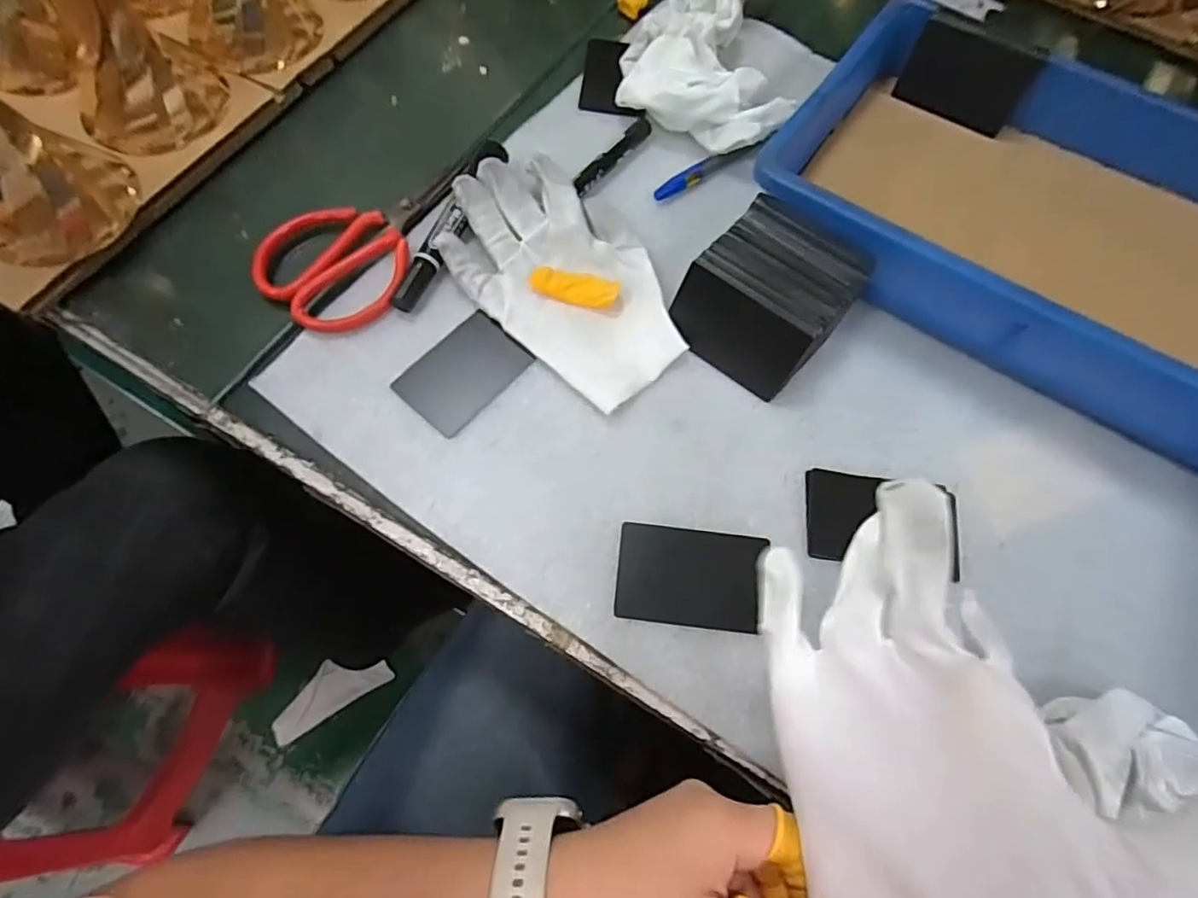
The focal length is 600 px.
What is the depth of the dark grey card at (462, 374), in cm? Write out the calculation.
Opposite edges: (418, 415), (505, 333)
Real size ≈ 7.5 cm
Size in pixels = √((505 - 418)² + (415 - 333)²) = 120 px
Distance = focal length · real size / size in pixels = 600 · 7.5 / 120 = 37.5 cm
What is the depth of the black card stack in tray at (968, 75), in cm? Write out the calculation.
Opposite edges: (911, 50), (1021, 100)
Real size ≈ 9.0 cm
Size in pixels = √((1021 - 911)² + (100 - 50)²) = 121 px
Distance = focal length · real size / size in pixels = 600 · 9.0 / 121 = 44.6 cm
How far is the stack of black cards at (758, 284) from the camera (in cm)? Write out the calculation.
Opposite edges: (817, 228), (711, 366)
Real size ≈ 10.8 cm
Size in pixels = √((817 - 711)² + (366 - 228)²) = 174 px
Distance = focal length · real size / size in pixels = 600 · 10.8 / 174 = 37.2 cm
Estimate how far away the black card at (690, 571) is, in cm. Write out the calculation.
Opposite edges: (617, 569), (757, 586)
Real size ≈ 7.8 cm
Size in pixels = √((757 - 617)² + (586 - 569)²) = 141 px
Distance = focal length · real size / size in pixels = 600 · 7.8 / 141 = 33.2 cm
